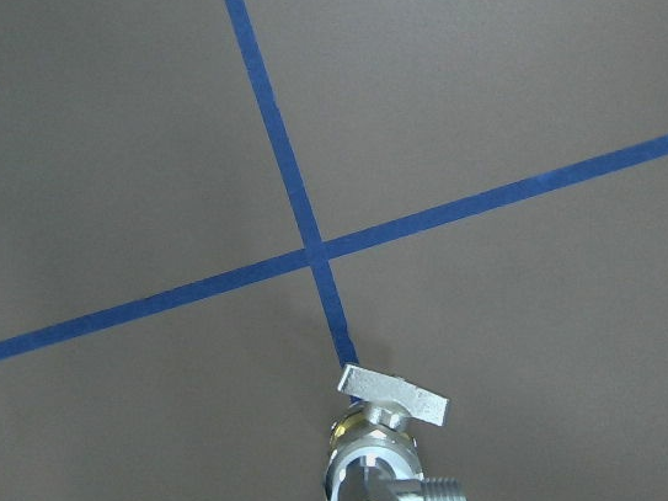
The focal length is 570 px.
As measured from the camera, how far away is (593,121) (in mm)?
302

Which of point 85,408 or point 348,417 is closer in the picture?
point 348,417

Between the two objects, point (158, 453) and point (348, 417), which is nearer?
point (348, 417)

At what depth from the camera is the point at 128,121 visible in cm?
31.5

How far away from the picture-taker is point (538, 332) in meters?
0.302

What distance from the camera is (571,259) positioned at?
0.989ft

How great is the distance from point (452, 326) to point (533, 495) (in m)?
0.097

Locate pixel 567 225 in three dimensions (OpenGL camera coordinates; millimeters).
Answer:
(123, 13, -302)

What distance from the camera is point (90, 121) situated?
316 millimetres

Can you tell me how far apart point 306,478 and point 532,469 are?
0.118 m

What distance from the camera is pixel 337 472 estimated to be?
223mm

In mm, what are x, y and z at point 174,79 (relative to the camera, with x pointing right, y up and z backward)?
(-90, 96, -314)

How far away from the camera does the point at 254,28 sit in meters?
0.312

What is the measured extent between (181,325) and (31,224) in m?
0.104

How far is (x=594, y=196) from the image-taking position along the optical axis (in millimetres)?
301

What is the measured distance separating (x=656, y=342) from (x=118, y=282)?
0.948ft

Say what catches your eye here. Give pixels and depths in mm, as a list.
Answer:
- lever handle [394, 395]: 254 mm
